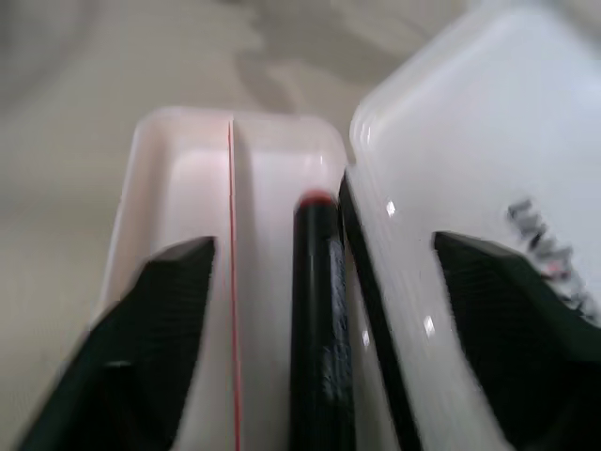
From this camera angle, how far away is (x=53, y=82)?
18.9 cm

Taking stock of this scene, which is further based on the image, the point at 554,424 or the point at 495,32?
the point at 495,32

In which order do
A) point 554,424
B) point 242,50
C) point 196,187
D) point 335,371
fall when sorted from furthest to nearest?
point 242,50 > point 196,187 > point 335,371 > point 554,424

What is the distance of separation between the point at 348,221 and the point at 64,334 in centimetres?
10.2

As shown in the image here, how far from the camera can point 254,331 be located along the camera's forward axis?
0.403 feet

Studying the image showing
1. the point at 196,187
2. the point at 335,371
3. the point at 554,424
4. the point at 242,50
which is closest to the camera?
the point at 554,424

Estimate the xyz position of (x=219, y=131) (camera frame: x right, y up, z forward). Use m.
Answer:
(-0.037, 0.046, 0.179)

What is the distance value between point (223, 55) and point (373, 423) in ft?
0.716

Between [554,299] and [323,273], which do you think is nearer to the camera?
[554,299]

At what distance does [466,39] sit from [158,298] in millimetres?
144

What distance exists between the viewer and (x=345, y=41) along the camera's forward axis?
270mm

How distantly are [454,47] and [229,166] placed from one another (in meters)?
0.105

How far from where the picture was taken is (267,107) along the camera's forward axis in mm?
201

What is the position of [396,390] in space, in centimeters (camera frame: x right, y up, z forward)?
(2.9, -4.8, 10.6)

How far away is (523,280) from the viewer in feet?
0.223

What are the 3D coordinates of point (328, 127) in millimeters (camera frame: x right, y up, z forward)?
(16, 48, 181)

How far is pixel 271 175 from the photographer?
16.8cm

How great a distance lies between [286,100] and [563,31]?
130mm

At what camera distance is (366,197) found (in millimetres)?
145

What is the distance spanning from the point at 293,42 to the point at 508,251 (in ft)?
0.751

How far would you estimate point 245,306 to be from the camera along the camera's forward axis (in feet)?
0.420

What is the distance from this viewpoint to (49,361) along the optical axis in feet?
0.344

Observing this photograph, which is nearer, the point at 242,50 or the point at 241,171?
the point at 241,171
